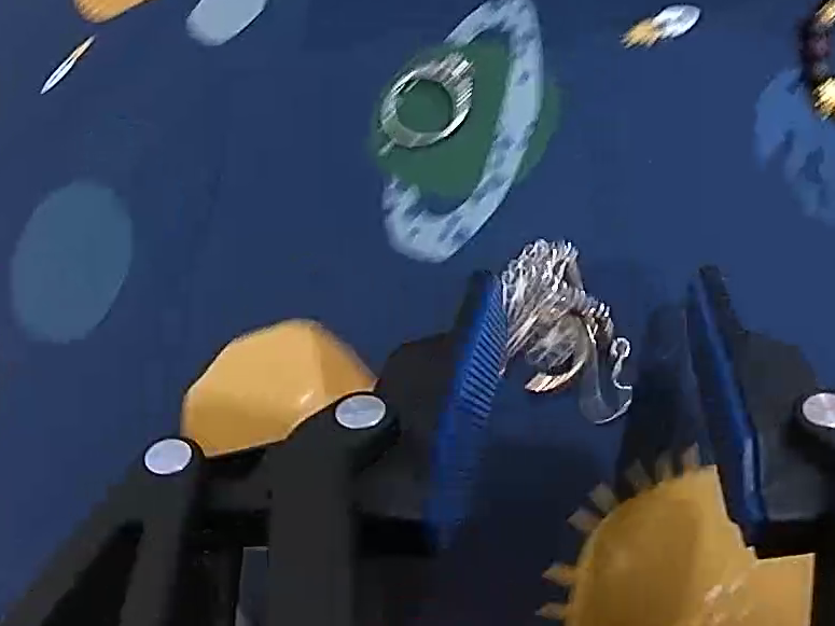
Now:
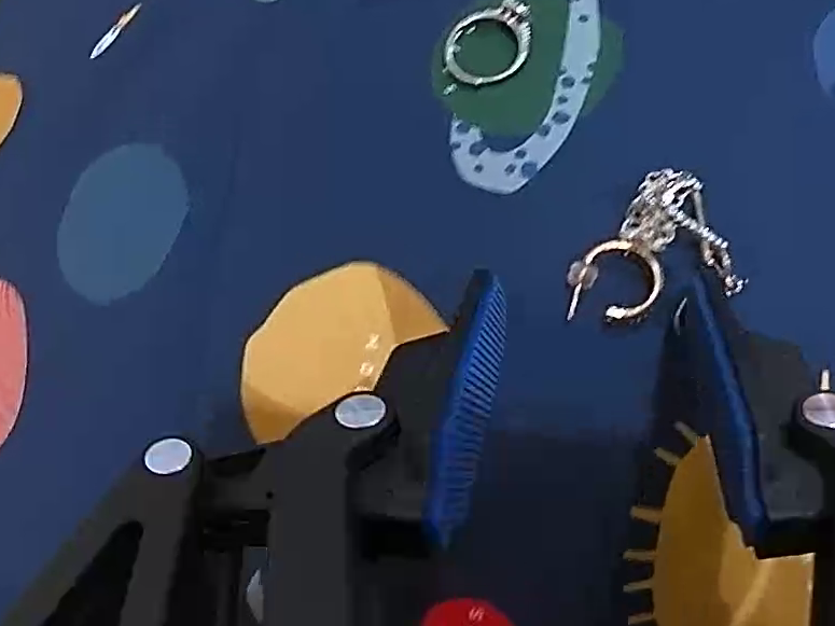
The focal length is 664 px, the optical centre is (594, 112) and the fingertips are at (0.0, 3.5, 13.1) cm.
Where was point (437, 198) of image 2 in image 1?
[371, 260]
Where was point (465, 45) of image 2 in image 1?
[403, 104]
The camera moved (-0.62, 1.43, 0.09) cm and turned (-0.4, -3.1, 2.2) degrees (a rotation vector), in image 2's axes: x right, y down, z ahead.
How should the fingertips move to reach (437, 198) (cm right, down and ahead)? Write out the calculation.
Match in image 1: (371, 260)
Lens distortion: too large to triangulate
Depth by eye ≈ 13.8 cm
Right of the camera = (x - centre x) * depth / focal length = (437 - 594) * 13.8 / 664 = -3.3 cm
Down from the camera = (y - centre y) * depth / focal length = (198 - 112) * 13.8 / 664 = 1.8 cm
Offset = (right, down, depth) - fingertips = (-3.3, 1.8, 13.8) - (0.0, 3.5, 13.1) = (-3.3, -1.7, 0.7) cm
Would the fingertips close on that exact spot? maybe
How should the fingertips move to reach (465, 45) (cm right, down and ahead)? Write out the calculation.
Match in image 1: (403, 104)
Lens distortion: small
Without the rotation = (403, 104) rotated by (0.4, 3.1, -2.2) degrees = (441, 106)
Parallax in y = 106 - 45 = 61 px
Pixels from centre = 106 - 112 = -6 px
Depth = (focal length * move down - pixels from centre * move ahead) / parallax = (664 * 1.43 - (-6) * 0.09) / 61 = (949.52 - (-0.54)) / 61 = 950.06 / 61 = 15.6 cm
Right of the camera = (x - centre x) * depth / focal length = (465 - 594) * 15.6 / 664 = -3.0 cm
Down from the camera = (y - centre y) * depth / focal length = (45 - 112) * 15.6 / 664 = -1.6 cm
Offset = (right, down, depth) - fingertips = (-3.0, -1.6, 15.6) - (0.0, 3.5, 13.1) = (-3.0, -5.1, 2.5) cm
Would the fingertips close on that exact spot? no
